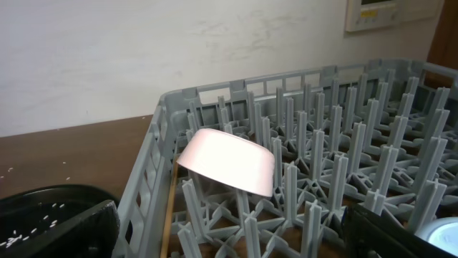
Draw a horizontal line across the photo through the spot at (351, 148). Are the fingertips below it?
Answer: yes
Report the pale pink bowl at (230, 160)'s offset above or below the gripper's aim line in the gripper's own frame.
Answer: down by 0.056 meters
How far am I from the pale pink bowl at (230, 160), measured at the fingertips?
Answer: around 0.140 meters
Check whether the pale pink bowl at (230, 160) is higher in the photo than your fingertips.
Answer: yes
